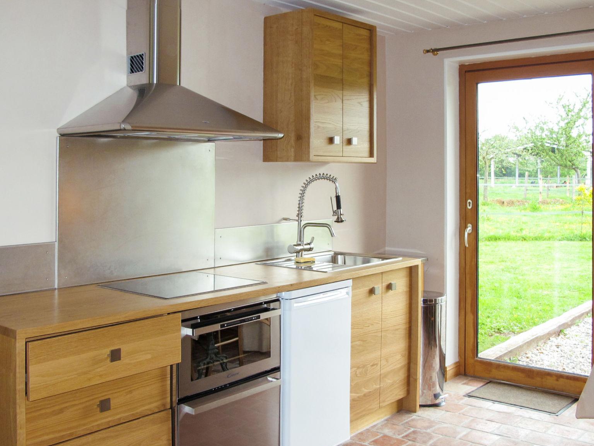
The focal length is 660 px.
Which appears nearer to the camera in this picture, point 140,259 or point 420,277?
point 140,259

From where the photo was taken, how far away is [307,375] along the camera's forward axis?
3.12 meters

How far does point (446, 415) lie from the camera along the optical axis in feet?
12.7

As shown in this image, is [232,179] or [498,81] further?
[498,81]

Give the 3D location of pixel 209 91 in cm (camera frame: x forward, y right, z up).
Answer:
(353, -47, 70)

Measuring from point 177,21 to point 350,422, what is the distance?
219 centimetres

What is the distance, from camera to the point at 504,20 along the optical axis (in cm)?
426

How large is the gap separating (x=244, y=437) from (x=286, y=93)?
75.2 inches

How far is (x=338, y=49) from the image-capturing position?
3852 millimetres

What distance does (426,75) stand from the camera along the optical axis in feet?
15.1

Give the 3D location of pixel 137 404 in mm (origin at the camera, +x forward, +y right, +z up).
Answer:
(2440, -596, -679)

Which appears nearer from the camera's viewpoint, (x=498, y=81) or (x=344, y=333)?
(x=344, y=333)

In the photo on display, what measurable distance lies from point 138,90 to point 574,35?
266 centimetres

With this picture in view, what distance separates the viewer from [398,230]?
483 cm

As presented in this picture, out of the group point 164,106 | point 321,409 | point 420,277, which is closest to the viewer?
point 164,106

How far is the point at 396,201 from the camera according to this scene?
483 cm

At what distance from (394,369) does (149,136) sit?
75.7 inches

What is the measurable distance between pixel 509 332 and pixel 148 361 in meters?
2.93

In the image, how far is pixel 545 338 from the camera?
14.3ft

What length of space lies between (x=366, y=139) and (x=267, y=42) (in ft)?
2.78

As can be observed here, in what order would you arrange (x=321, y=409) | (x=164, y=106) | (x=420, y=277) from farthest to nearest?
(x=420, y=277) → (x=321, y=409) → (x=164, y=106)

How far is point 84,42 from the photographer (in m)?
2.95

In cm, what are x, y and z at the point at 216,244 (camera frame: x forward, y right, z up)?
(357, -44, -12)
